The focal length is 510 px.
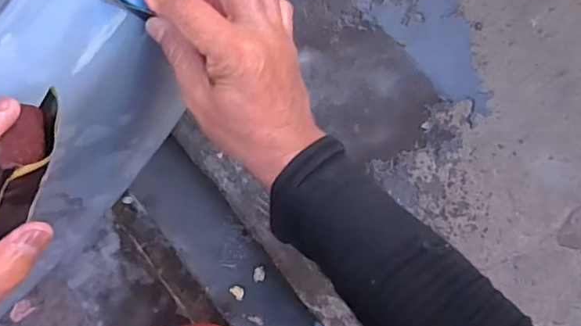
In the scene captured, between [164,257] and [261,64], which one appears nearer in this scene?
[261,64]

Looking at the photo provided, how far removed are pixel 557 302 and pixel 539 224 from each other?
0.599 feet

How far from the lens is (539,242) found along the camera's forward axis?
3.878 feet

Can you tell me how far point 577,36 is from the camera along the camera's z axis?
1222 millimetres

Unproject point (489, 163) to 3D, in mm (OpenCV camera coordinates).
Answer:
(499, 0, 1217)

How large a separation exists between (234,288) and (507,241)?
700 mm

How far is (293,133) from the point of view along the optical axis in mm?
325

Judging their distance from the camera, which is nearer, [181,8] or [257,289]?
[181,8]

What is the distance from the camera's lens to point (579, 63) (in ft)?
3.96

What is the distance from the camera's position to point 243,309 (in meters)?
1.36

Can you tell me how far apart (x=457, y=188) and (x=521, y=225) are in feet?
0.57

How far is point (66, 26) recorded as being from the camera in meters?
0.33

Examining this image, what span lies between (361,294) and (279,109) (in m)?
0.12

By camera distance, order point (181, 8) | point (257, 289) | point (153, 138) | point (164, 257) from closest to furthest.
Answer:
point (181, 8) → point (153, 138) → point (164, 257) → point (257, 289)

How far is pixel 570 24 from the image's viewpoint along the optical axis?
4.028 feet

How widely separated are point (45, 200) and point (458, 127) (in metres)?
1.05

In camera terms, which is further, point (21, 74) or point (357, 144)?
point (357, 144)

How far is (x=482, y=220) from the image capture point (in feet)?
4.00

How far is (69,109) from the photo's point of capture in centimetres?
34.3

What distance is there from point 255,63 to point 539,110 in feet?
3.70

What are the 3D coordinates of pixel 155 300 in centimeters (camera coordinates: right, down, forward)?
(-21.1, 21.9, 87.6)

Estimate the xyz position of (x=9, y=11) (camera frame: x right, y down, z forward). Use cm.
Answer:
(-16.0, -8.9, 31.0)

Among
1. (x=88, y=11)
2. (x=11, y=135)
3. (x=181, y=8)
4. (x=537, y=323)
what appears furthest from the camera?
(x=537, y=323)
